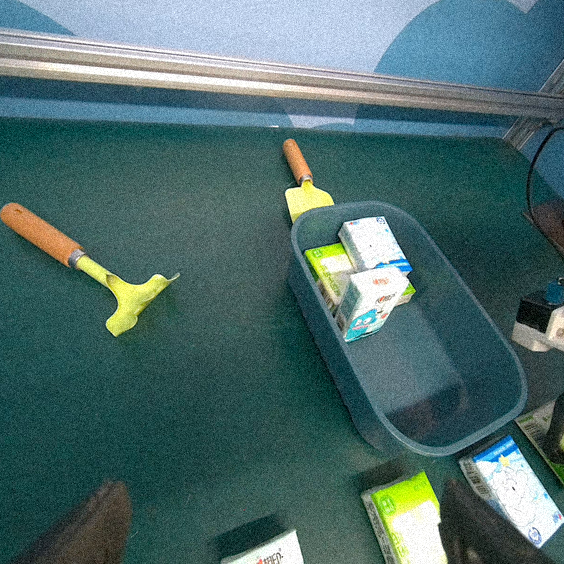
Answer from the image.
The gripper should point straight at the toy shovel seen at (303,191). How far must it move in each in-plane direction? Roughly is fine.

Shift 24 millimeters right and 23 millimeters up.

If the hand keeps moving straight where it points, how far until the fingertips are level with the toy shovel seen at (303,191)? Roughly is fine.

358 millimeters along the approach axis.

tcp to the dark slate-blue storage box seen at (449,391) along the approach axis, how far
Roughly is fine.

184 millimeters along the approach axis.

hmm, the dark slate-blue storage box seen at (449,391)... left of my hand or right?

Hmm, right.

